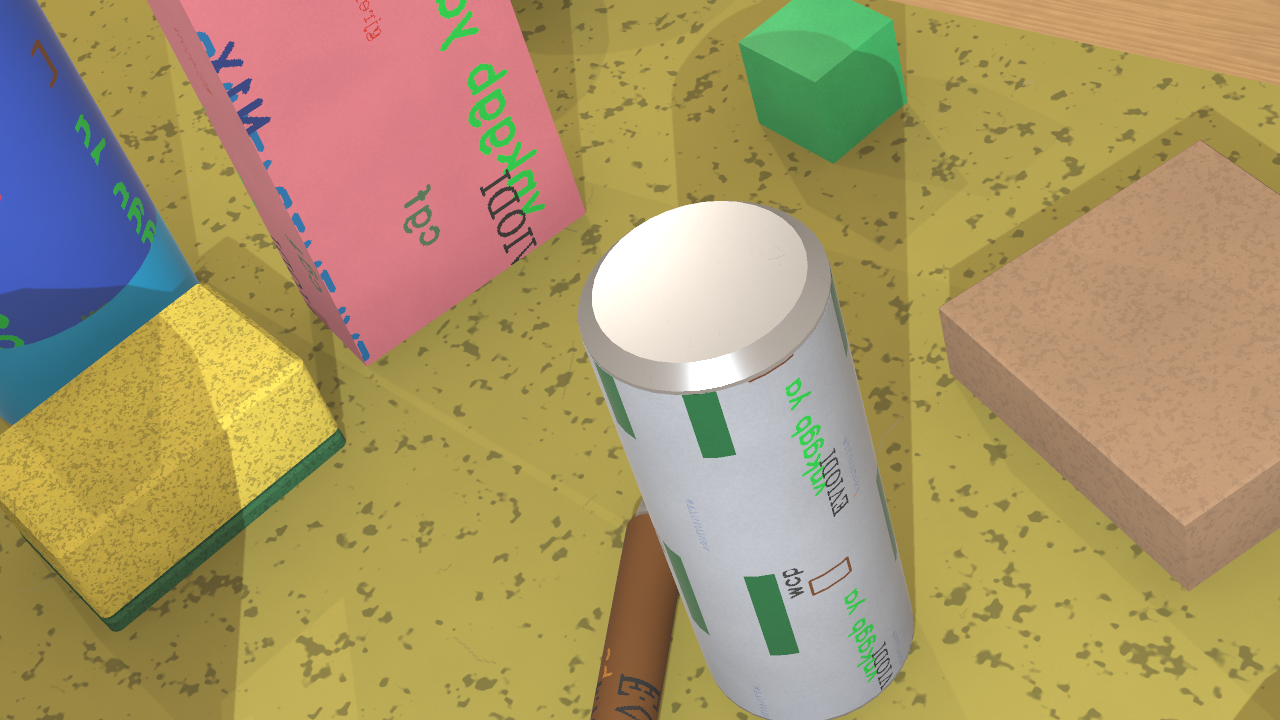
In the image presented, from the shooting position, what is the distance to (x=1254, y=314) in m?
0.501

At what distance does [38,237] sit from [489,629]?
0.172 meters

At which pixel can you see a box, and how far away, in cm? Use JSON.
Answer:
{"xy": [1146, 358], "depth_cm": 50.0}

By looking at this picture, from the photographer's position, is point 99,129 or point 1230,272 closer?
point 1230,272

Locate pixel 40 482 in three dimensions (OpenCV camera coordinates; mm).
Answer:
(-165, 34, 549)

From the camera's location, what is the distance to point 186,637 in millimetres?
551

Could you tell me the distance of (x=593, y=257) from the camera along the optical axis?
61.3 centimetres

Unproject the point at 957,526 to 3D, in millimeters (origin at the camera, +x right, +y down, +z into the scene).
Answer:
(82, 43, 515)

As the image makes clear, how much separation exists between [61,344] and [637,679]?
215 mm

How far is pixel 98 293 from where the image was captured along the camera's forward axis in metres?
0.587

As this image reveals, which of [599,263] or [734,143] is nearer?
[599,263]

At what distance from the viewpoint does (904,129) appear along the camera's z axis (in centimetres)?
61.8

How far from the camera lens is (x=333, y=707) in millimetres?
523

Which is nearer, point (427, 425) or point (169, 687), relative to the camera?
point (169, 687)

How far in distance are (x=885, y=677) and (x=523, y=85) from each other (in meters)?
0.210

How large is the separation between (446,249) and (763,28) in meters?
0.119

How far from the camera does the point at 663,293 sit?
40.5cm

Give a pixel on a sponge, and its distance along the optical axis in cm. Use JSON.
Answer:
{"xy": [163, 453], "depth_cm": 54.5}

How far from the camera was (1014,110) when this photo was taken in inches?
24.09
